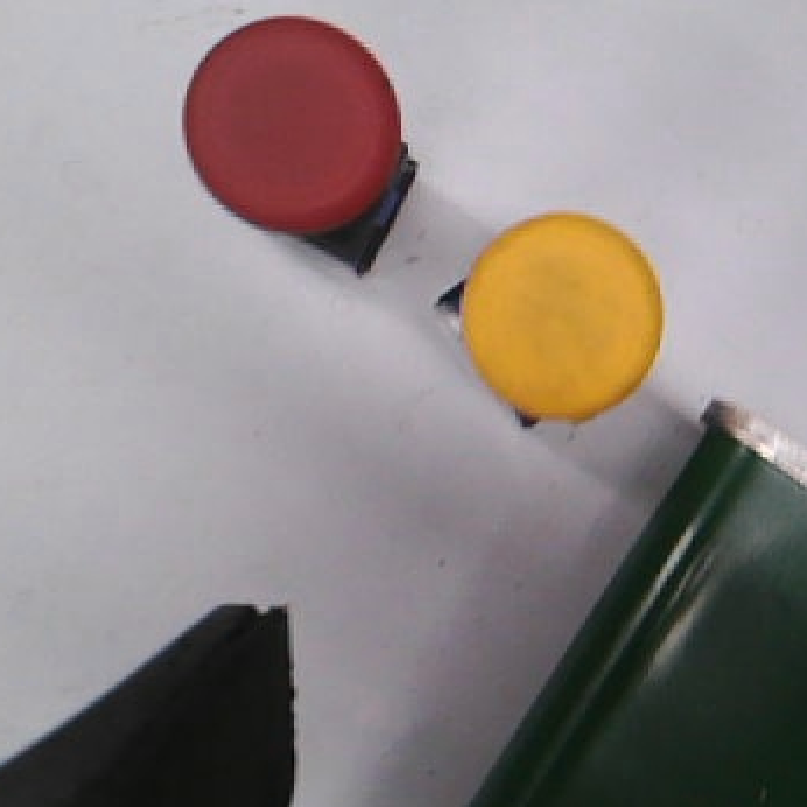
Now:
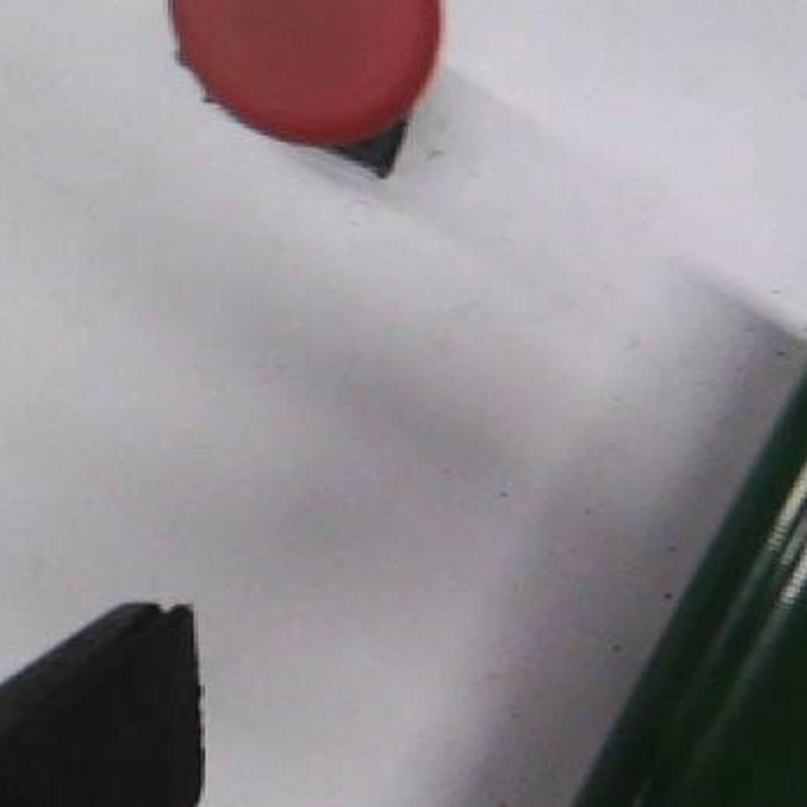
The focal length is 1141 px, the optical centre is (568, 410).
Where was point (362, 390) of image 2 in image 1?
[327, 459]
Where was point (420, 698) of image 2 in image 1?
[352, 744]
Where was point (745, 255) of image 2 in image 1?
[676, 368]
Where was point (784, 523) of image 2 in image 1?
[659, 586]
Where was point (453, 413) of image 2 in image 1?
[405, 486]
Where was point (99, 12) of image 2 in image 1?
[138, 127]
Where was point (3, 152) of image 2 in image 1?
[44, 234]
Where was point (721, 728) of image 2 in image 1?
[589, 767]
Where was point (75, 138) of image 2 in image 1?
[106, 227]
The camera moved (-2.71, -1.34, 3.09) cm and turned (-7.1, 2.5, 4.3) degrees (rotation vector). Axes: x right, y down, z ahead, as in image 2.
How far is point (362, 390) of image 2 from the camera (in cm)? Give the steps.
Same point in image 1: (327, 459)
Lens distortion: small
Corrected for the turn = (327, 459) rotated by (7.1, -2.5, -4.3) degrees = (273, 337)
Shift in x = 273 - 362 = -89 px
Pixels from centre = 273 - 568 = -295 px
Depth = (focal length * move right - pixels from centre * move ahead) / shift = (1141 * (-2.71) - (-295) * 3.09) / (-89) = (-3092.11 - (-911.55)) / (-89) = -2180.56 / (-89) = 24.5 cm
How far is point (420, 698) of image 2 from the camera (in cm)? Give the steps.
Same point in image 1: (352, 744)
Lens distortion: small
Corrected for the turn = (352, 744) rotated by (7.1, -2.5, -4.3) degrees = (327, 614)
Shift in x = 327 - 420 = -93 px
Pixels from centre = 327 - 568 = -241 px
Depth = (focal length * move right - pixels from centre * move ahead) / shift = (1141 * (-2.71) - (-241) * 3.09) / (-93) = (-3092.11 - (-744.69)) / (-93) = -2347.42 / (-93) = 25.2 cm
